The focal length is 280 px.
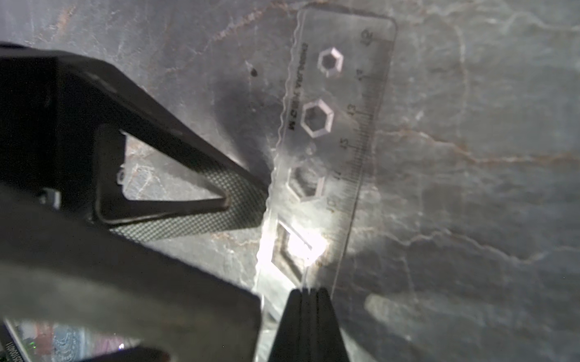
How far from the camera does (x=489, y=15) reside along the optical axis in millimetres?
64

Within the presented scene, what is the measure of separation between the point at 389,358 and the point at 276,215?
0.058 metres

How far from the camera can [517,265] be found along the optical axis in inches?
2.78

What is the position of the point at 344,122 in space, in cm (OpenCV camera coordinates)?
(1.9, -1.9, 9.4)

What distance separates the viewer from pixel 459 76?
7.0cm

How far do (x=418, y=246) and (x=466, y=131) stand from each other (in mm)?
34

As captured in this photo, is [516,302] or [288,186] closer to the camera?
[516,302]

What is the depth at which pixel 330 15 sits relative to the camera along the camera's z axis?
0.086m

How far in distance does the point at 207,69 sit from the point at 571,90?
121 millimetres

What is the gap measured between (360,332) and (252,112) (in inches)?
3.31

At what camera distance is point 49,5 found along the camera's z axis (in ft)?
0.673

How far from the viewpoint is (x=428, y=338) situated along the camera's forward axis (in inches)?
3.39

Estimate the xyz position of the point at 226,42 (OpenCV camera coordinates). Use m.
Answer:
(-0.026, -0.054, 0.112)

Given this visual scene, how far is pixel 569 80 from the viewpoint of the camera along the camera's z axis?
0.192 ft

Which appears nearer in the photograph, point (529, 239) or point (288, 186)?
point (529, 239)

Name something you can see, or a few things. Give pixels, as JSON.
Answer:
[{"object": "clear straight ruler", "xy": [344, 89]}]

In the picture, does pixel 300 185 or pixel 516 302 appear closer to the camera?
pixel 516 302

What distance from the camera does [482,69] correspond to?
2.63 inches
